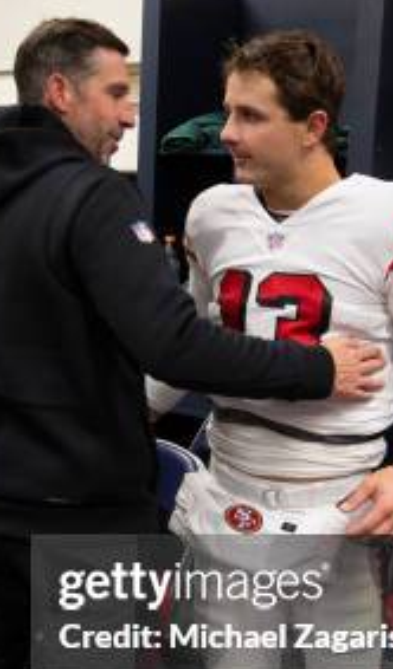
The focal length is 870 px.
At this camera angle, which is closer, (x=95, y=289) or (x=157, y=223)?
(x=95, y=289)

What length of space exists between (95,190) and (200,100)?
5.66ft

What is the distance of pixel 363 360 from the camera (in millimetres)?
1368

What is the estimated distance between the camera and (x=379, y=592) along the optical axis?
1.57m

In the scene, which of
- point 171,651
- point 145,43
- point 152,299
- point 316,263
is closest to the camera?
point 152,299

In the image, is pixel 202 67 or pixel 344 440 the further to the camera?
pixel 202 67

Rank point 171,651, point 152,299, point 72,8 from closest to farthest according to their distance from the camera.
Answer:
point 152,299, point 171,651, point 72,8

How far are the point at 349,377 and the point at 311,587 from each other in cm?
40

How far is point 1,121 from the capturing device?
4.40ft

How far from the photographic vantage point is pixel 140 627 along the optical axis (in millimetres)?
1531

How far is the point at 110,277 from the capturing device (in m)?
1.21

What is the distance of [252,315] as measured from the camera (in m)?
1.49

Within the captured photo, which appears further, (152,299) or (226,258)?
(226,258)

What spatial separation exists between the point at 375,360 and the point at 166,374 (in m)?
0.37

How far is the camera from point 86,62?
136 centimetres

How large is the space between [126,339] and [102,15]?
277cm

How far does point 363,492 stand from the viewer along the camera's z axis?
4.28ft

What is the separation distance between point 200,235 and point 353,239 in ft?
0.99

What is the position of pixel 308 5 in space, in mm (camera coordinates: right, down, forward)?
(377, -1099, 2958)

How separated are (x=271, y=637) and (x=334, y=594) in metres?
0.14

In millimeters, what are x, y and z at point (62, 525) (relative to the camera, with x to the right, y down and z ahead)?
(-203, 292, 1318)

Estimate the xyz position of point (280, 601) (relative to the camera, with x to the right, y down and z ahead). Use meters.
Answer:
(0.15, 0.47, 1.52)

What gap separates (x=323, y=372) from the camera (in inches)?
51.4
